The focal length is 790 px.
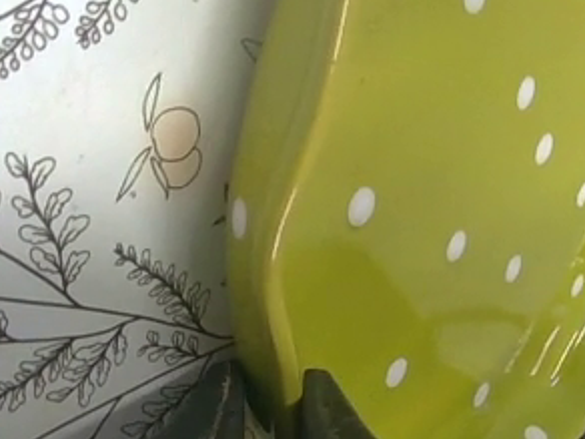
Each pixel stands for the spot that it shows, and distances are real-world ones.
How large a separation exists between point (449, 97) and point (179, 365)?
0.255 feet

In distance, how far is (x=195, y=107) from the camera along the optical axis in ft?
0.41

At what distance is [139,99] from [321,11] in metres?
0.03

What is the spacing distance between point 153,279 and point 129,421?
2.6 cm

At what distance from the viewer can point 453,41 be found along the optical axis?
16.0cm

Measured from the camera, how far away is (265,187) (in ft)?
0.40

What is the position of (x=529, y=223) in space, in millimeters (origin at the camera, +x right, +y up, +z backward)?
(62, -1, -207)

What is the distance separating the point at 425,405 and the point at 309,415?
87 mm

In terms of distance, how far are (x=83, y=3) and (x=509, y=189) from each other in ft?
0.40

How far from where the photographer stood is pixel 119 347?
0.13 meters

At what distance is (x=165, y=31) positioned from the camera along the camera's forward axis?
118mm

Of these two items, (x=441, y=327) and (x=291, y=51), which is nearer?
(x=291, y=51)

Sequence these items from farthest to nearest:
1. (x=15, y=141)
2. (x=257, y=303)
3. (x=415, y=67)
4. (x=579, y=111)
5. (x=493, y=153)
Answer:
(x=579, y=111) → (x=493, y=153) → (x=415, y=67) → (x=257, y=303) → (x=15, y=141)

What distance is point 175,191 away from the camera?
5.04 inches

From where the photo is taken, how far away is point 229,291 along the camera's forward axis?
0.436ft

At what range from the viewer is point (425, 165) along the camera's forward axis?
165 millimetres

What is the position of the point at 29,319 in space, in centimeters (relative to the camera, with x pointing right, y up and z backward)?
(-3.9, -1.5, -11.4)

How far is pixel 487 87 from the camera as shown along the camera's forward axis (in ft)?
0.57

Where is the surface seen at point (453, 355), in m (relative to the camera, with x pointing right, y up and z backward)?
(0.041, -0.035, -0.199)

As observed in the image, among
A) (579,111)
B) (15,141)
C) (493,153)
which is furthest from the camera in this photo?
(579,111)

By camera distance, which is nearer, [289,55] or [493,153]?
[289,55]

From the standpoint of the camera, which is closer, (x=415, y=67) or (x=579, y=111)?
(x=415, y=67)
